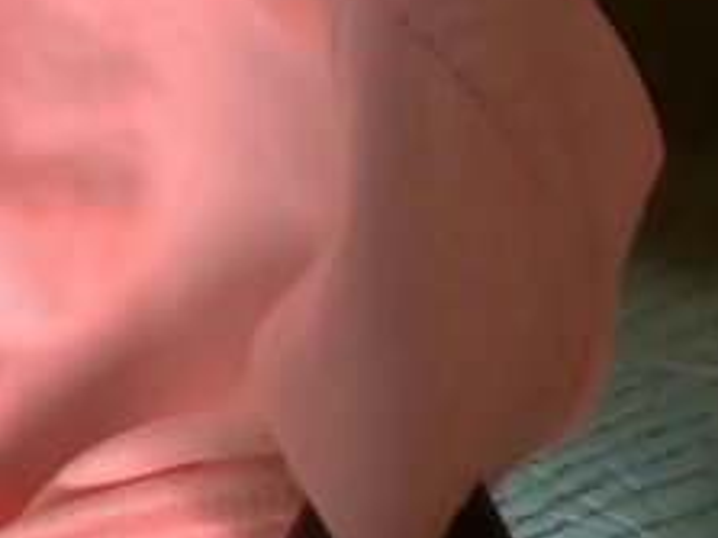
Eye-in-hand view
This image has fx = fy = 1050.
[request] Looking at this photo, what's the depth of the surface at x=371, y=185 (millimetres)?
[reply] 129 millimetres.
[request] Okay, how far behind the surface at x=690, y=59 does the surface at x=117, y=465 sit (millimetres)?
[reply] 27 millimetres.
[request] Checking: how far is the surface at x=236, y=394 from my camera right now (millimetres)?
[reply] 154 millimetres.
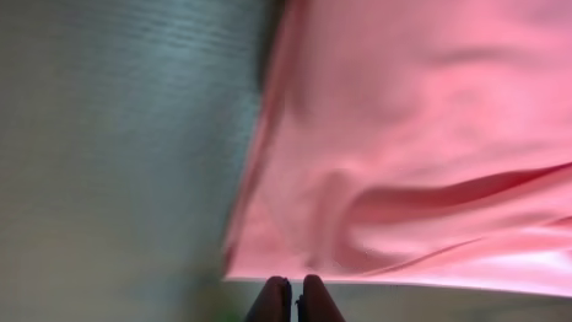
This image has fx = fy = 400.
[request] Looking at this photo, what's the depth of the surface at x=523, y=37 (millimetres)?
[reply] 118 millimetres.
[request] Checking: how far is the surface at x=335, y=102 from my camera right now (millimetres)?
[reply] 128 millimetres.
